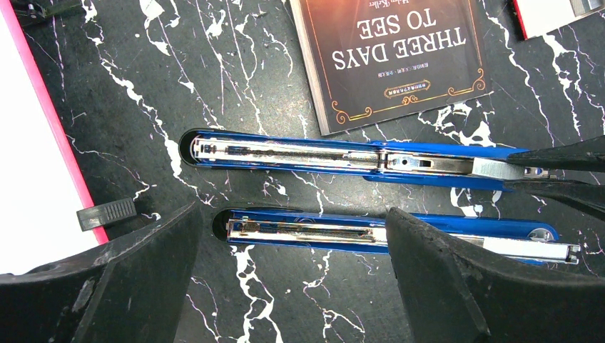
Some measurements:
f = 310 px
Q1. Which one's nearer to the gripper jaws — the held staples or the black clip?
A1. the black clip

